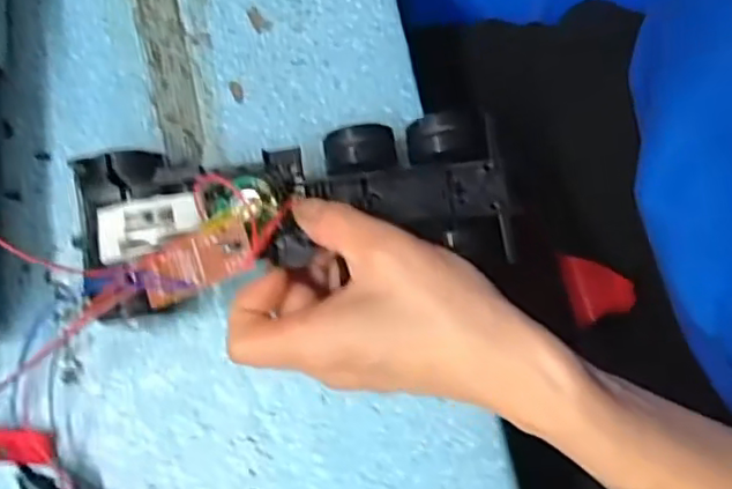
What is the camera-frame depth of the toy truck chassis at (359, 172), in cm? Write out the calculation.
Edges: (80, 239), (510, 189)
Real size across the line of sight ~ 18.6 cm
Size in pixels = sqrt((510 - 80)**2 + (239 - 189)**2) = 433 px
Focal length ~ 700 px
Distance from the camera = focal length * real size / size in pixels = 700 * 18.6 / 433 = 30.1 cm
